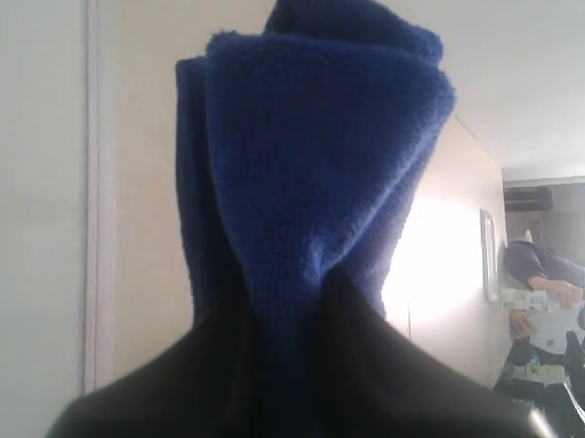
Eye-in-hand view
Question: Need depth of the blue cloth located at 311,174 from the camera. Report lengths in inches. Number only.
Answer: 4.1

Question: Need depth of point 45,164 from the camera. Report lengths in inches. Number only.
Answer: 7.8

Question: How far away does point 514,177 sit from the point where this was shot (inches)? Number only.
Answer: 69.8

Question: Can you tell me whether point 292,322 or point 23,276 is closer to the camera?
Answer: point 292,322

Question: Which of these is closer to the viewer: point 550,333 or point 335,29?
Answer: point 335,29

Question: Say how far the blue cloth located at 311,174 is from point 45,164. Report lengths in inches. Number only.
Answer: 5.7

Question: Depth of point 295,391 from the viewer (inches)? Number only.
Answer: 4.0

